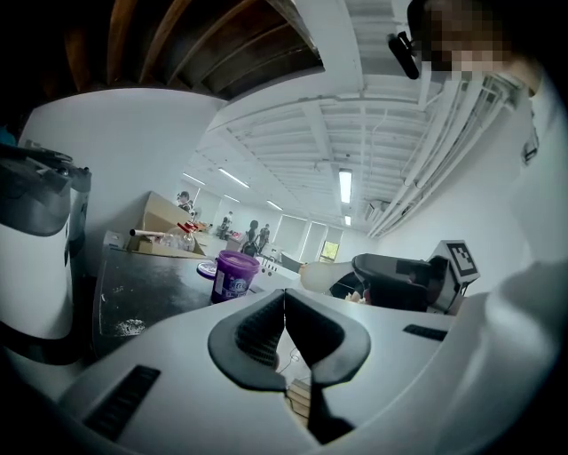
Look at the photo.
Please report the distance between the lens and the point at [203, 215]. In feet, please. Estimated at 15.0 feet.
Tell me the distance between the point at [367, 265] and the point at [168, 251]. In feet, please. 3.1 feet or so.
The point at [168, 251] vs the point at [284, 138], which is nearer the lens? The point at [168, 251] is in front.
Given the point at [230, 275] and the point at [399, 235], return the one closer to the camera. The point at [230, 275], by the look of it.
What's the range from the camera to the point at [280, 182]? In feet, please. Roughly 12.5 feet from the viewpoint.
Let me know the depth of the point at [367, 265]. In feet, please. Around 0.5 feet.
